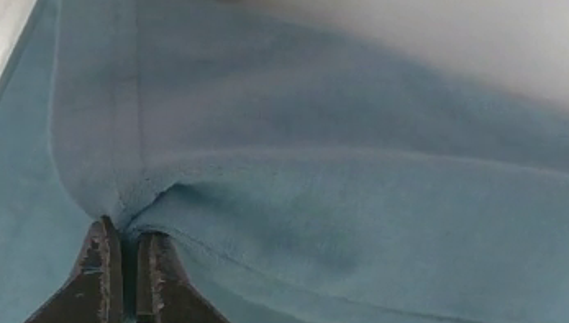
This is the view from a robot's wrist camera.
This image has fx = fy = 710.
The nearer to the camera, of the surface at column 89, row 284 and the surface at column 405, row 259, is the surface at column 89, row 284.
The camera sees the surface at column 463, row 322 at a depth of 25.3 cm.
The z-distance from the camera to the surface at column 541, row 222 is 25.1 cm.
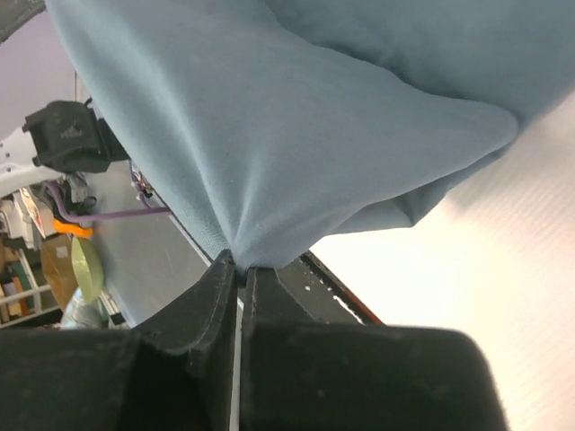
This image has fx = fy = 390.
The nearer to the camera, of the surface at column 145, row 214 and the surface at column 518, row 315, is the surface at column 518, row 315.
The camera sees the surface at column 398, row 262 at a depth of 30.5 cm.
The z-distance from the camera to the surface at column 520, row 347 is 25.5 cm.
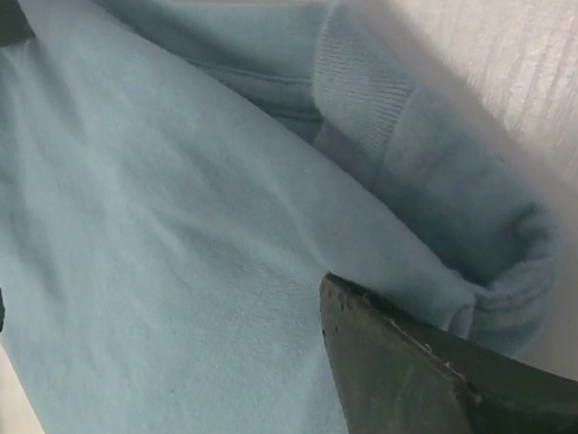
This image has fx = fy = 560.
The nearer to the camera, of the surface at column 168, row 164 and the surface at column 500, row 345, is the surface at column 500, row 345.
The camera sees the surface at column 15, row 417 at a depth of 45.2 cm.
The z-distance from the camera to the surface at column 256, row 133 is 15.0 cm.
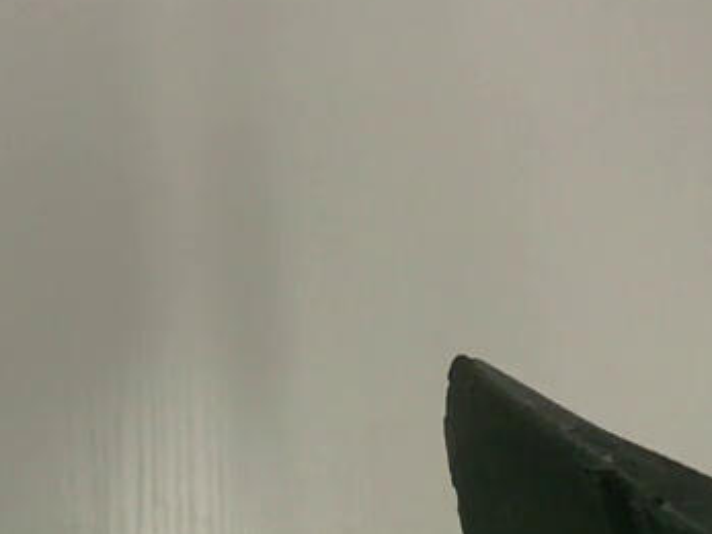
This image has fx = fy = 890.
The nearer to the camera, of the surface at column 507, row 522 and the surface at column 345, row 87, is the surface at column 507, row 522.
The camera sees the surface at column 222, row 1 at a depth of 35.4 cm.
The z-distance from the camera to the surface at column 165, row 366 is 31.4 cm.
